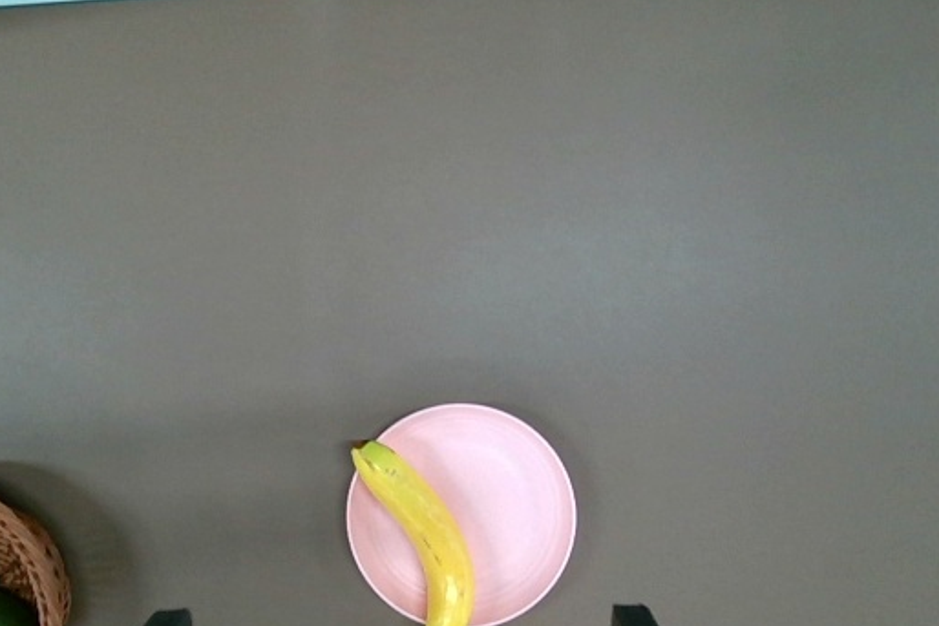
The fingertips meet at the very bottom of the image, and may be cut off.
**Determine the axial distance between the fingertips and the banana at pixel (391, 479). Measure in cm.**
40.5 cm or so.

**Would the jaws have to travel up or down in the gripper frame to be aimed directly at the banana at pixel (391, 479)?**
Go down.

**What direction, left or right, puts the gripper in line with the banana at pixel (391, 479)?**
Left, no doubt.

